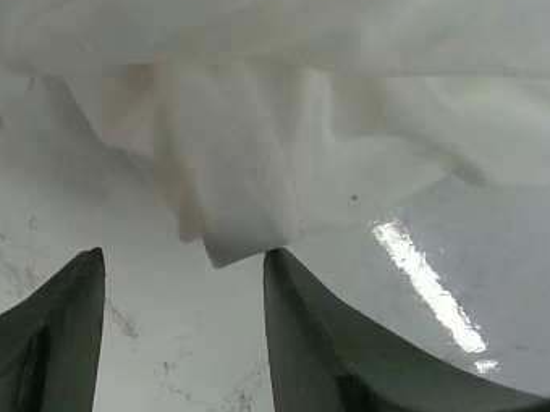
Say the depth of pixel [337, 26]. 109 mm
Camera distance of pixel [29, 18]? 105 mm
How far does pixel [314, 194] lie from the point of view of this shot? 129 mm
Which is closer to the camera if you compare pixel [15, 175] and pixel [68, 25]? pixel [68, 25]
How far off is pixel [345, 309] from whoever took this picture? 106 mm
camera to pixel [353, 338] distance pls 93 mm
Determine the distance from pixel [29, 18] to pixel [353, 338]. 76 mm
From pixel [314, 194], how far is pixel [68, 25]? 57 mm
